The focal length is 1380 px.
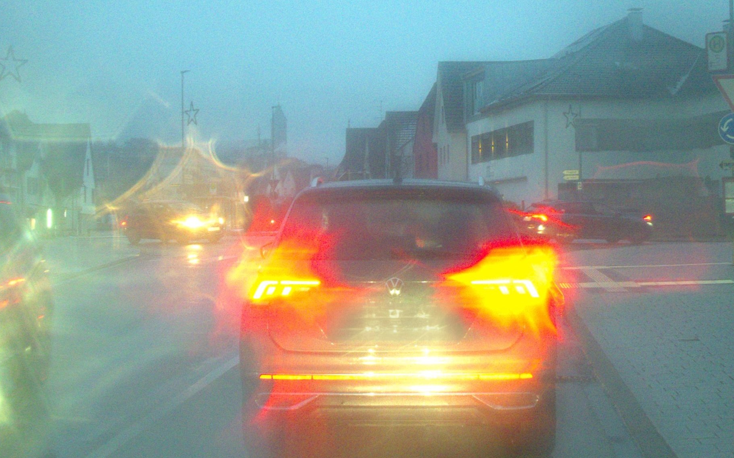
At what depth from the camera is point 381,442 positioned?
280 inches

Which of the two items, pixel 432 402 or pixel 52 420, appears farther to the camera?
pixel 52 420

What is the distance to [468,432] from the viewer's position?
7126 mm

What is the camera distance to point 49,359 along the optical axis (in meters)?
11.3

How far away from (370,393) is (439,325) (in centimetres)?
50

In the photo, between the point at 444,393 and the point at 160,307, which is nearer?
the point at 444,393

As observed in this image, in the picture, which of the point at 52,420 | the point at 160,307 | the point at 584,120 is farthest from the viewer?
the point at 584,120

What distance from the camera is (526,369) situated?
23.6 ft

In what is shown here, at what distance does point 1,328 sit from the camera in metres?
9.40

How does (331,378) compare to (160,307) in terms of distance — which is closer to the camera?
(331,378)

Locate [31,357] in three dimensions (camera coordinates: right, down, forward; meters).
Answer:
(-2.70, 1.03, 11.08)

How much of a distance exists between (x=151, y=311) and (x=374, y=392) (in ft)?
39.3

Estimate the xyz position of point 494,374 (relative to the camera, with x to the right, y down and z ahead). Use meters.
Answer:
(0.66, 0.75, 7.14)

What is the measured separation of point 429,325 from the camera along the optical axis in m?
7.19

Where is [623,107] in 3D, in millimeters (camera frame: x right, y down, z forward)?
(13623, -6412, 73066)

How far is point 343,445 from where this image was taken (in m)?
7.10

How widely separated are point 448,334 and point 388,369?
0.36 meters

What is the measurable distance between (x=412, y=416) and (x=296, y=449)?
0.63 m

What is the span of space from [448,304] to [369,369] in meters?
0.53

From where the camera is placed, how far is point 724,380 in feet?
36.7

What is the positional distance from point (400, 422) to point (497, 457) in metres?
0.58

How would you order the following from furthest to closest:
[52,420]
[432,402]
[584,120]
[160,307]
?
1. [584,120]
2. [160,307]
3. [52,420]
4. [432,402]

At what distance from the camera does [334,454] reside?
23.7 ft
